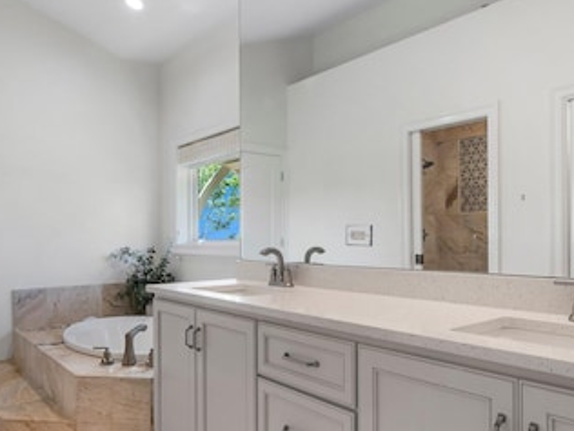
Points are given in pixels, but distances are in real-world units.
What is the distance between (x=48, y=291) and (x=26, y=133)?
1201 millimetres

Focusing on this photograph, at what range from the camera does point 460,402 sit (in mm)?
1121

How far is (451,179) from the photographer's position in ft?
6.01

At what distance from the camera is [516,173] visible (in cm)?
165

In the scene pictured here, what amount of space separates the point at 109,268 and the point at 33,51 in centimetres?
175

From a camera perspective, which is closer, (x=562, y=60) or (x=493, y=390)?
(x=493, y=390)

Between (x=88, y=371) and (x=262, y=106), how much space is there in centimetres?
168

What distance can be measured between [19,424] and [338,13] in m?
2.59

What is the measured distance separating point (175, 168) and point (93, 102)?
828 mm

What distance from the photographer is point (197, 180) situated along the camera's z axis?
4.13 meters

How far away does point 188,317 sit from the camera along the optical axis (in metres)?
2.01

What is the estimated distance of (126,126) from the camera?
4175 millimetres

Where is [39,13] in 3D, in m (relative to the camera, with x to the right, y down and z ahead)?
(-1.89, -1.53, 3.77)

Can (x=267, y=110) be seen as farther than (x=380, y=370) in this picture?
Yes

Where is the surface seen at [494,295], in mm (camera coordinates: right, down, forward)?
(676, 265, 1651)

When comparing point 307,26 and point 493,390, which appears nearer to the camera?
point 493,390

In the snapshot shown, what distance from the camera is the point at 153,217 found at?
4.31 metres

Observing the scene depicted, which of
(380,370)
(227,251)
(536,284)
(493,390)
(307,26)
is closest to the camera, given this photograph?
(493,390)

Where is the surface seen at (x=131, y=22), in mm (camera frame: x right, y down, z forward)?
(-1164, -1426, 3718)

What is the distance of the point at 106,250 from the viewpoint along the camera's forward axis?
4.02 m

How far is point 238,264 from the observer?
2.81 meters

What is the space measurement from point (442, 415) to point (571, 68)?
1.10 meters

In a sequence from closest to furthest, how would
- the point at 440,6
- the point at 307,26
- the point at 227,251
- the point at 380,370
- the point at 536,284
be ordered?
the point at 380,370 → the point at 536,284 → the point at 440,6 → the point at 307,26 → the point at 227,251
